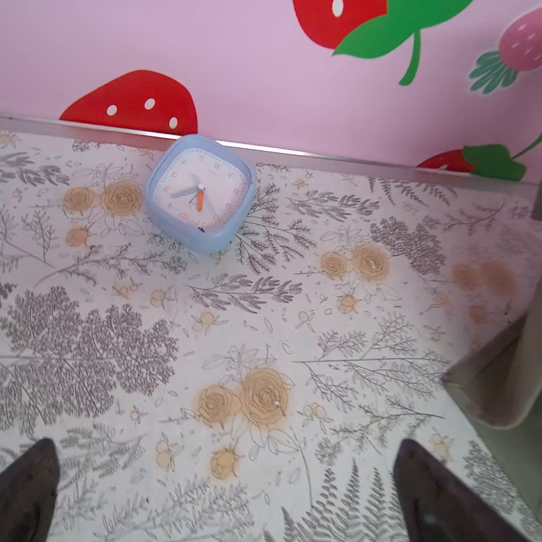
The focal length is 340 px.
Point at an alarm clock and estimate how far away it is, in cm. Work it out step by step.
Pixel: (200, 191)
Edge pixels: (172, 237), (228, 148)
Size in pixels = sqrt((228 - 172)^2 + (237 - 148)^2) = 105 px
Actual size ≈ 9.7 cm
Distance from the camera = focal length * actual size / size in pixels = 340 * 9.7 / 105 = 31.4 cm
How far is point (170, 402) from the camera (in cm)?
26.9
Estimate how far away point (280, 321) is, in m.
0.31
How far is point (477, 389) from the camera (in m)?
0.30
